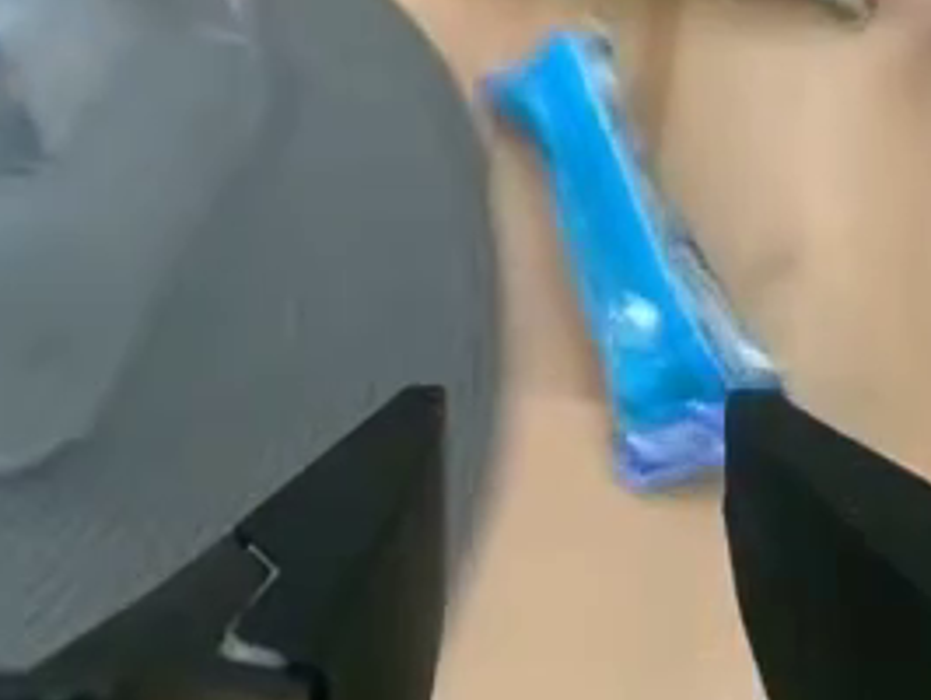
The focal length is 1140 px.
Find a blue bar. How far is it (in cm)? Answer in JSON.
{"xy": [631, 264], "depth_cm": 26.3}
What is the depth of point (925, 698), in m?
0.067
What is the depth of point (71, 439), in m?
0.269
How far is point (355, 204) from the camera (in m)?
0.303
